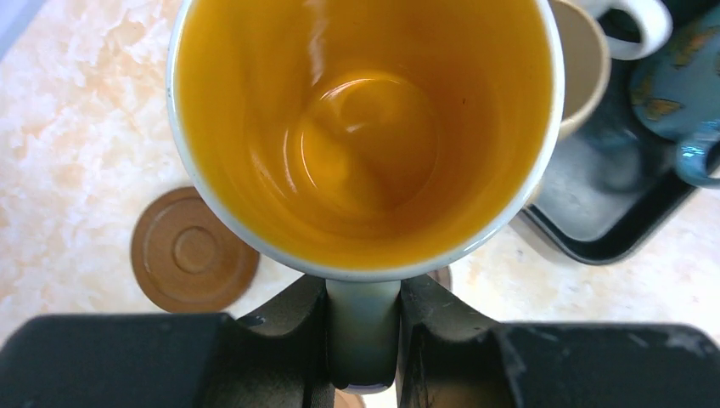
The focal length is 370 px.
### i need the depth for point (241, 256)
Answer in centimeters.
30.7 centimeters.

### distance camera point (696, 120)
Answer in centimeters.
25.3 centimeters.

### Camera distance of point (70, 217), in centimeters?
32.3 centimeters.

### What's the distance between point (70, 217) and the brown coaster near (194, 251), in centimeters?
12.2 centimeters.

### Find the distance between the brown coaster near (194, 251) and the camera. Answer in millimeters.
309 millimeters.

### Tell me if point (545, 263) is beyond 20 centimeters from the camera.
Yes.

